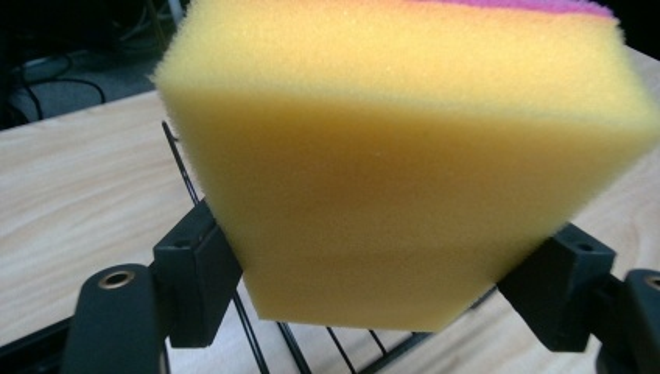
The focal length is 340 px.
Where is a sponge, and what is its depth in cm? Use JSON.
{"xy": [405, 179], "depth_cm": 4.8}
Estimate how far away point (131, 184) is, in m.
0.258
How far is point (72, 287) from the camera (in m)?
0.207
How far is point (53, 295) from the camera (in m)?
0.203
